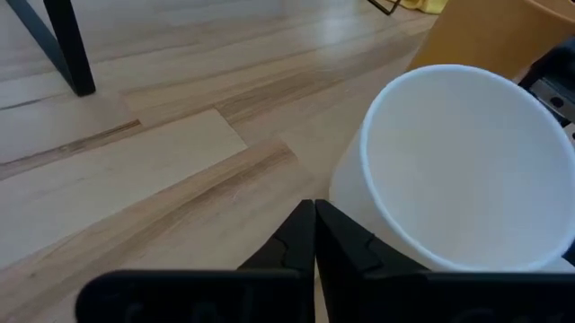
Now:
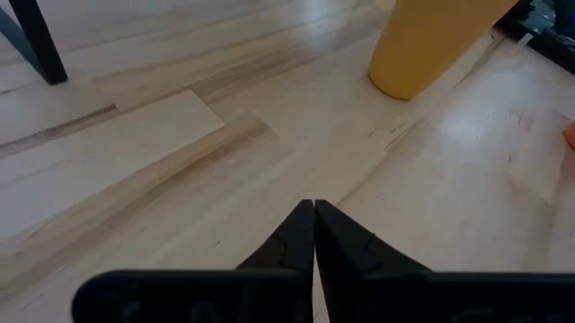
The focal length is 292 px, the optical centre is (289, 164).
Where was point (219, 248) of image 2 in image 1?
hidden
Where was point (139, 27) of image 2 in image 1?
[168, 40]
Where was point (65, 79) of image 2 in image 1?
[93, 91]
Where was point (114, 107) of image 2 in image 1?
[138, 122]
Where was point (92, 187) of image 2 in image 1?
[111, 207]
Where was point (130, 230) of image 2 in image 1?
[147, 255]
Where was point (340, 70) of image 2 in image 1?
[364, 95]
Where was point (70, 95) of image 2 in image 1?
[97, 108]
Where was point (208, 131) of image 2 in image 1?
[231, 153]
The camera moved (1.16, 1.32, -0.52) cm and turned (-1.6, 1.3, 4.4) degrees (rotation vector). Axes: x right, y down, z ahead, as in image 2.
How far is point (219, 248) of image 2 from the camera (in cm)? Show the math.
In image 1: hidden, so can't triangulate
Depth by eye ~ 15.9 cm
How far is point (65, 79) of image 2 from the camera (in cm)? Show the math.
In image 1: (93, 91)
Lens distortion: small
Without the rotation = (93, 91) rotated by (1.6, -1.3, -4.4) degrees = (76, 97)
Shift in y = 97 - 79 = 18 px
Pixels from centre = 97 - 164 = -67 px
Depth = (focal length * move down - pixels from centre * move ahead) / shift = (292 * 1.32 - (-67) * (-0.52)) / 18 = (385.44 - 34.84) / 18 = 350.6 / 18 = 19.5 cm
